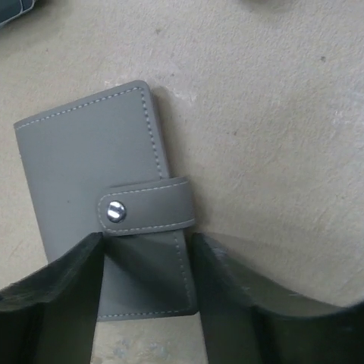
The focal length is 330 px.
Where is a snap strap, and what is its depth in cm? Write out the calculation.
Position in the image: (152, 205)
Endpoints: (97, 214), (192, 201)
Span in the image = √((192 - 97)² + (214 - 201)²) = 96 px
Real span ≈ 4.3 cm
Distance = focal length × real span / span in the image = 330 × 4.3 / 96 = 14.8 cm
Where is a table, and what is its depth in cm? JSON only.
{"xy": [320, 114], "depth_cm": 12.5}
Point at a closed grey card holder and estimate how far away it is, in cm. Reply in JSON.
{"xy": [85, 168], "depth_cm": 15.1}
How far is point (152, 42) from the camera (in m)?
0.146
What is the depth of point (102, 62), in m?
0.157
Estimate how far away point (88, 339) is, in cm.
11.0
